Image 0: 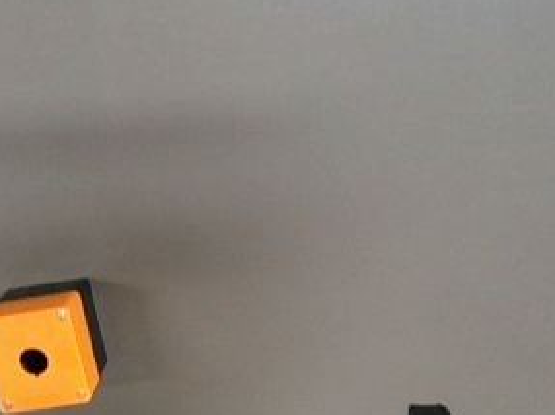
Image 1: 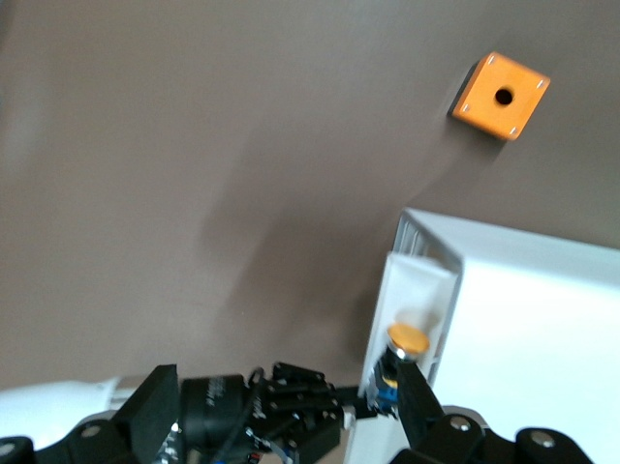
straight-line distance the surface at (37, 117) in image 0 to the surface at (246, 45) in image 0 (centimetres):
17.1
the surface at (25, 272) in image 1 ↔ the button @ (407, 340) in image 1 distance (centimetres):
62.1
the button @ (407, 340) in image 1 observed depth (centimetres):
33.6
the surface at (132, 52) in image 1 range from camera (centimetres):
51.2
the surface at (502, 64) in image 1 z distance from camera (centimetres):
42.3
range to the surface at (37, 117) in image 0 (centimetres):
57.3
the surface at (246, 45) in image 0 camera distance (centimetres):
55.8
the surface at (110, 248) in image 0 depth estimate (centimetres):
60.0
